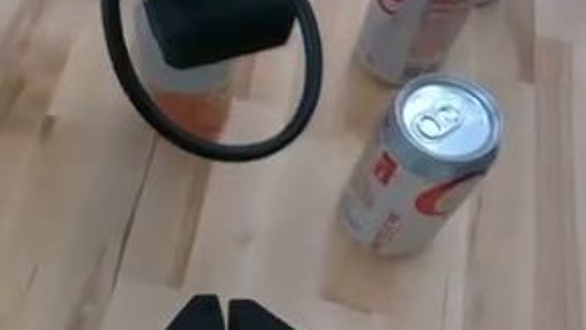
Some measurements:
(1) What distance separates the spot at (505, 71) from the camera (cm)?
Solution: approximately 54.0 cm
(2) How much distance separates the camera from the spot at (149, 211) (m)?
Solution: approximately 0.443 m
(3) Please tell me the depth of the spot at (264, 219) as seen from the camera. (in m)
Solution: approximately 0.453 m
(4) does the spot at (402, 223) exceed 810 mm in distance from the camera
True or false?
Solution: false
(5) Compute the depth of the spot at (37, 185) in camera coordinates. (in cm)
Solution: approximately 44.1 cm
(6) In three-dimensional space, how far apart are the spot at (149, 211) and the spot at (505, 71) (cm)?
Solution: approximately 29.1 cm
